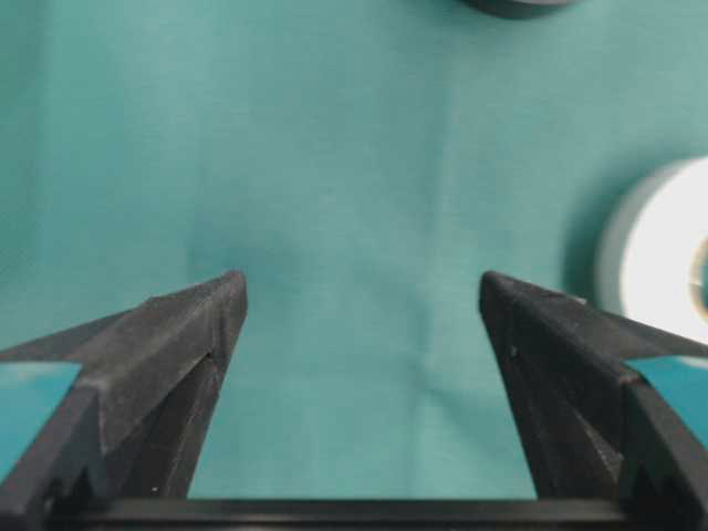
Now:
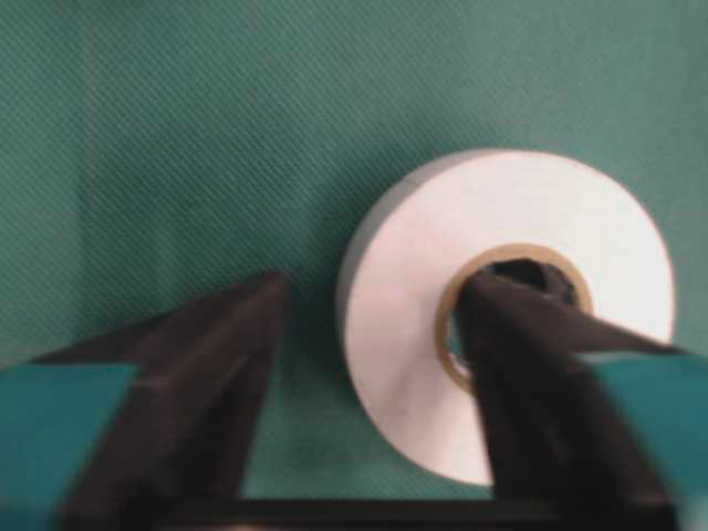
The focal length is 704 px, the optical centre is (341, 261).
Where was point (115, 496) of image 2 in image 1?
on the gripper
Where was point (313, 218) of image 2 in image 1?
[589, 203]
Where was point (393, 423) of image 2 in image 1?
hidden
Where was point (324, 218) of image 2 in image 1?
[596, 203]
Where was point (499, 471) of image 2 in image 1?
on the gripper
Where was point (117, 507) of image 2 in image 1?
on the gripper
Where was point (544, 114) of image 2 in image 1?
out of view
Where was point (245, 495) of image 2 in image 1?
on the gripper
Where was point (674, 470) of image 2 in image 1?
on the gripper
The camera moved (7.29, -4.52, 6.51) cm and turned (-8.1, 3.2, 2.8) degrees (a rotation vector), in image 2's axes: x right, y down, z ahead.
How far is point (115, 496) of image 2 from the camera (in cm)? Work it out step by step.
In image 1: it moves with the camera, so can't triangulate
Depth ≈ 6.7 cm
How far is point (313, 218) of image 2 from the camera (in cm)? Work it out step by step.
In image 1: (589, 203)
Lens distortion: small
With the camera's turn undone = (589, 203) rotated by (8.1, -3.2, -2.8) degrees = (545, 92)
Shift in x = 545 - 313 = 232 px
Pixels from centre = 545 - 341 = 204 px
Depth = (focal length · move right - pixels from centre · move ahead) / shift = (704 · 7.29 - 204 · 6.51) / 232 = (5132.16 - 1328.04) / 232 = 3804.12 / 232 = 16.4 cm
